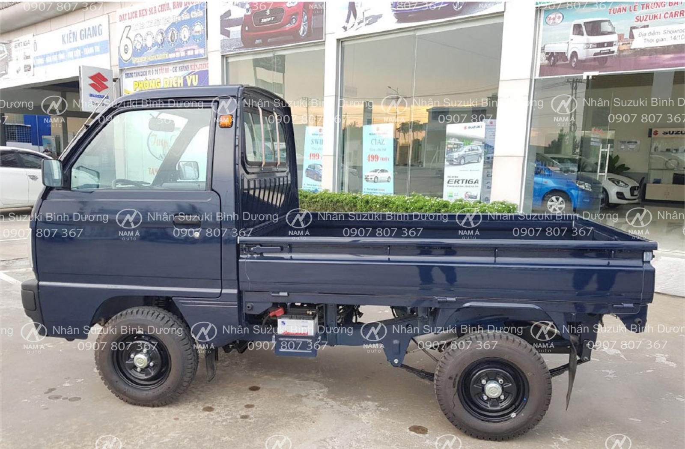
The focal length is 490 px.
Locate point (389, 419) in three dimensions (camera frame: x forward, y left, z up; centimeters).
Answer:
(351, -34, -141)

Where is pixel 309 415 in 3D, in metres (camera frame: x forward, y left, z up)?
(3.55, 0.24, -1.39)

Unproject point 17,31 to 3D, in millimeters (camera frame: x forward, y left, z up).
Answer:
(18172, 12140, 7201)

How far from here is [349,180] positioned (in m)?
10.5

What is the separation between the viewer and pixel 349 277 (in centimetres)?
321

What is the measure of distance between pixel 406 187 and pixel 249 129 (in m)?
6.31

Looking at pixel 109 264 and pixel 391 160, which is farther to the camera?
pixel 391 160

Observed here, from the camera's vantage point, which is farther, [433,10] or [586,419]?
[433,10]

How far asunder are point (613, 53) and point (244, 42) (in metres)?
7.84

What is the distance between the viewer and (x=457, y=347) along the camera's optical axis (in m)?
3.23

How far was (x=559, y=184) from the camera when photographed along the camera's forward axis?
8.20 meters

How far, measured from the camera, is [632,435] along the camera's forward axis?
339 centimetres

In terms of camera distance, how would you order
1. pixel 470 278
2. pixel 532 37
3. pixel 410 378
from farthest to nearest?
pixel 532 37 → pixel 410 378 → pixel 470 278

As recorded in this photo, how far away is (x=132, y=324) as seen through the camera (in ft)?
11.4

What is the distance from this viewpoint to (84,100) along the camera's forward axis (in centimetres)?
1313

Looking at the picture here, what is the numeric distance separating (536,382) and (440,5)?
24.2ft

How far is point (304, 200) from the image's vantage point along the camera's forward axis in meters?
10.1

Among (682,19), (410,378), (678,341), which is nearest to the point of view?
(410,378)

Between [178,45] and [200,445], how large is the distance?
11777 mm

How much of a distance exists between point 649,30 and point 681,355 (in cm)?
453

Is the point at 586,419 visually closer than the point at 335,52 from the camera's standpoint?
Yes

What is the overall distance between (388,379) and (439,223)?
4.77 feet

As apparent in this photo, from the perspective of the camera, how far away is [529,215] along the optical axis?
4.30 metres
